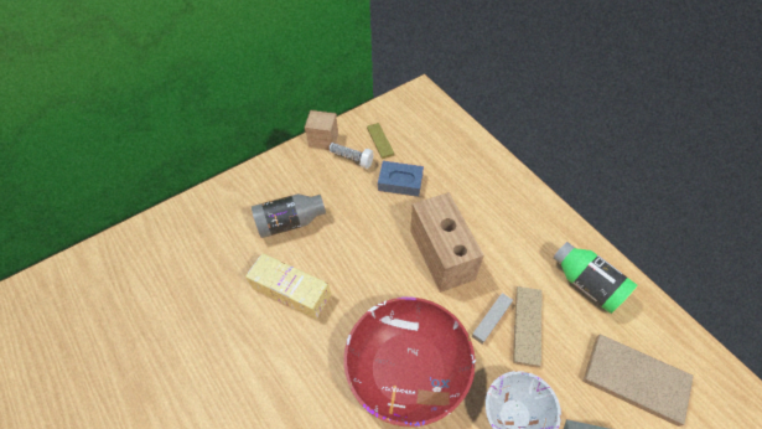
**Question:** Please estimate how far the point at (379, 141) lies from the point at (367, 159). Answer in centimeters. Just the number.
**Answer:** 6

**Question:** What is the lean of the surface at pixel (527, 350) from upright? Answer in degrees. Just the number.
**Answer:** 90

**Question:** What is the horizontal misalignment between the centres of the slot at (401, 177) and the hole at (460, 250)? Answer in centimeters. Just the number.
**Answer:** 17

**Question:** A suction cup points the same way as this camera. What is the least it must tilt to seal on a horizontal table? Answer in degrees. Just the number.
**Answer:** 35

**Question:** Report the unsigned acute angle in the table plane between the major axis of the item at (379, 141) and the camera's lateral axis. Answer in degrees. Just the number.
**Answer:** 70

